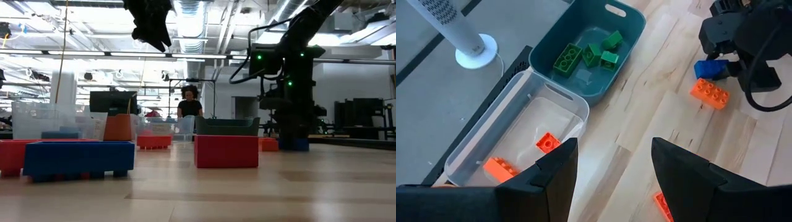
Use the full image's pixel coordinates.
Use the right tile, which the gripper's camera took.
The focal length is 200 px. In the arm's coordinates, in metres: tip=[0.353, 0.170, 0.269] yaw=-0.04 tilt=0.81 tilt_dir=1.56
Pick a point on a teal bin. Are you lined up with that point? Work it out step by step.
Teal bin: pixel (558, 38)
Where the gripper would land, going straight down: (608, 191)
Offset right in the picture ≈ -0.089 m
Offset up in the picture ≈ 0.272 m
Picture right, in the arm's axes = (cos(yaw), sin(yaw)) = (cos(-0.04), sin(-0.04)) = (0.999, -0.040)
Picture up, in the arm's axes = (-sin(yaw), cos(yaw)) = (0.040, 0.999)
Move = offset right * picture right + offset up * picture up = -0.089 * (0.999, -0.040) + 0.272 * (0.040, 0.999) = (-0.078, 0.275) m
Goal = tip + move = (0.353, 0.170) + (-0.078, 0.275) = (0.275, 0.445) m
Distance to move = sqrt((-0.078)^2 + 0.275^2) = 0.286 m
Lined up (within 0.02 m)? 0.286 >= 0.02, so no
